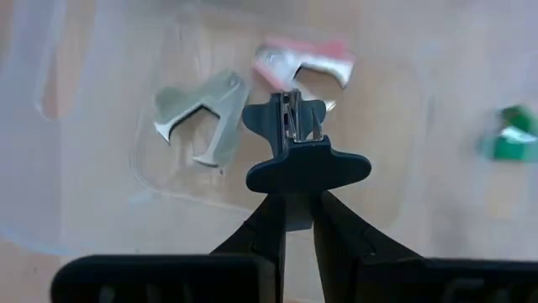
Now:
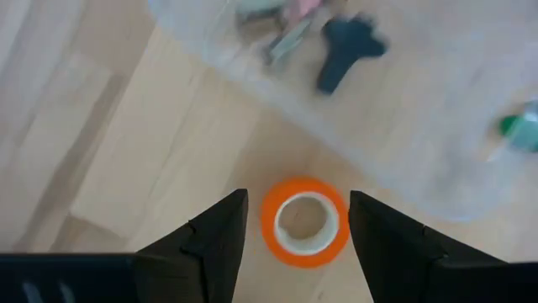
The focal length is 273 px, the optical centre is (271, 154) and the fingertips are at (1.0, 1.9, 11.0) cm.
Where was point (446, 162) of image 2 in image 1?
[453, 222]
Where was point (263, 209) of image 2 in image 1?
out of view
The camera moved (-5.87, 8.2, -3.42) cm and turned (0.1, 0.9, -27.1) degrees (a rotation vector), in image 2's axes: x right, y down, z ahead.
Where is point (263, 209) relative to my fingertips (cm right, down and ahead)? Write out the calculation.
In image 1: out of view, so can't triangulate
Depth ~ 18.8 cm
Right of the camera = (x - centre x) * depth / focal length = (263 - 271) * 18.8 / 273 = -0.6 cm
Down from the camera = (y - centre y) * depth / focal length = (209 - 154) * 18.8 / 273 = 3.8 cm
Offset = (right, down, depth) - fingertips = (-0.6, 3.8, 18.8) - (1.0, 1.9, 11.0) = (-1.6, 1.9, 7.8) cm
Is that point where the fingertips would close? no
